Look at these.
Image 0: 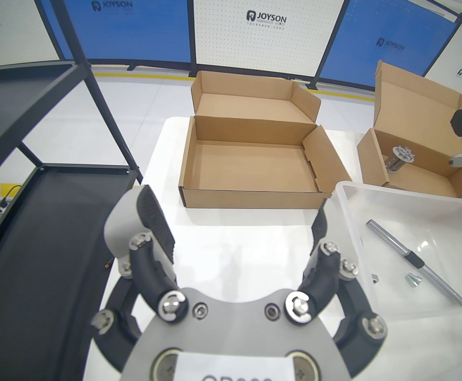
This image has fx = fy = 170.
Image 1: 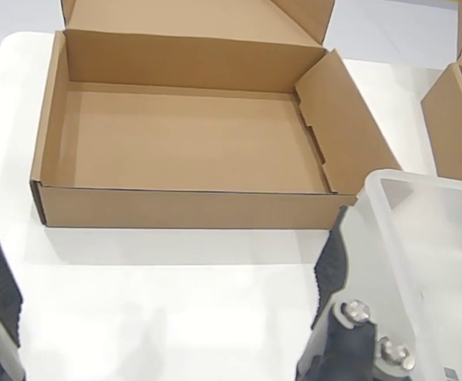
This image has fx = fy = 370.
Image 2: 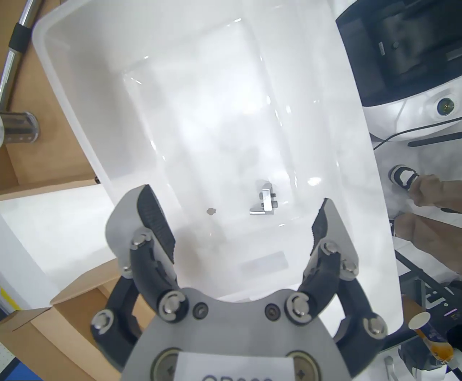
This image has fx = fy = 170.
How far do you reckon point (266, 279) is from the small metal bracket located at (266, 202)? About 0.142 m.
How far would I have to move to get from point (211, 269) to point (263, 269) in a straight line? About 0.084 m, straight-line.
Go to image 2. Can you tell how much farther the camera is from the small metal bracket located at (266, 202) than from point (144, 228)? The small metal bracket located at (266, 202) is farther by 0.141 m.
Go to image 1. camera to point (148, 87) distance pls 0.448 m from the camera.
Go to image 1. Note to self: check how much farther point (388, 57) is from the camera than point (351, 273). Roughly 1.703 m farther from the camera.
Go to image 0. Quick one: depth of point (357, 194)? It's about 0.301 m away.
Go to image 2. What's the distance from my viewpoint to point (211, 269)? Roughly 0.282 m from the viewpoint.
